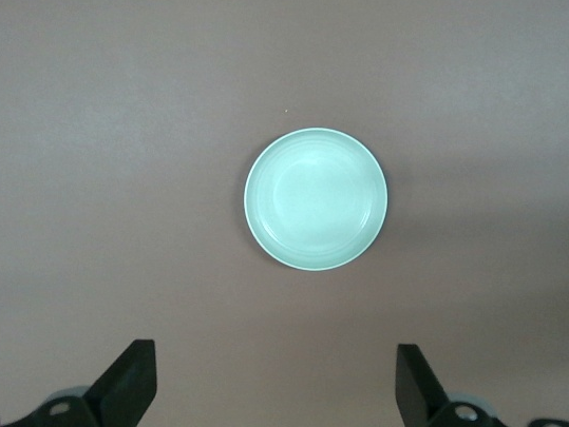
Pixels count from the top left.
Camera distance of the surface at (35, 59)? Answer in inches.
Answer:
about 20.3 inches
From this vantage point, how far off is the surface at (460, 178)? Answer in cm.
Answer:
about 51.6 centimetres
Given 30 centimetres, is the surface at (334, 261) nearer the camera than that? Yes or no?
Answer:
no
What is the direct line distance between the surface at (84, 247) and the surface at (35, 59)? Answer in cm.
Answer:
about 24.1 centimetres
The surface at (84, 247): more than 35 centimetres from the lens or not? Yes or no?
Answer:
yes
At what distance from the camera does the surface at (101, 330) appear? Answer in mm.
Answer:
about 569 millimetres
